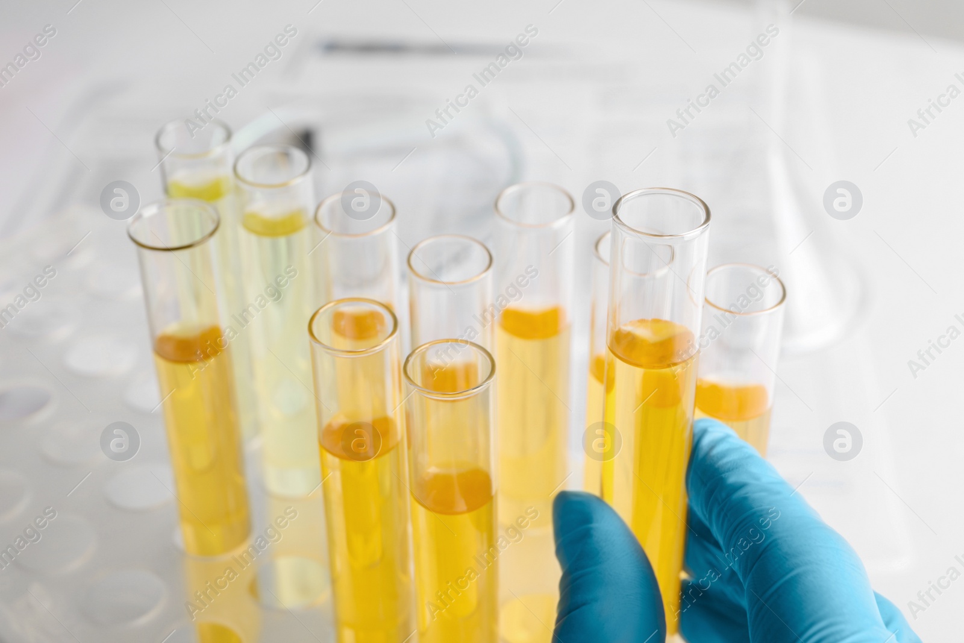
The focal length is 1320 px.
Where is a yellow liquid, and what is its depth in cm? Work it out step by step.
Pixel: (652, 443)
Edge pixels: (646, 319), (669, 631)
Apparent size = √((669 - 646)² + (631 - 319)²) = 313 px
Physical size ≈ 5.2 cm
Depth = focal length · physical size / apparent size = 1320 · 5.2 / 313 = 21.9 cm
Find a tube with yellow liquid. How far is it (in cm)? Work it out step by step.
Pixel: (194, 370)
Edge pixels: (168, 199), (220, 552)
Apparent size = √((220 - 168)² + (552 - 199)²) = 357 px
Physical size ≈ 6.5 cm
Depth = focal length · physical size / apparent size = 1320 · 6.5 / 357 = 24.0 cm
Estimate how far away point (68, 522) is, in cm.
26.7
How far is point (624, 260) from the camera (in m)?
0.207
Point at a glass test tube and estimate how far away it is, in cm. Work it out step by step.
Pixel: (653, 369)
Edge pixels: (657, 188), (668, 631)
Apparent size = √((668 - 657)² + (631 - 188)²) = 443 px
Physical size ≈ 7.2 cm
Depth = focal length · physical size / apparent size = 1320 · 7.2 / 443 = 21.5 cm
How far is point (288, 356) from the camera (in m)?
0.256
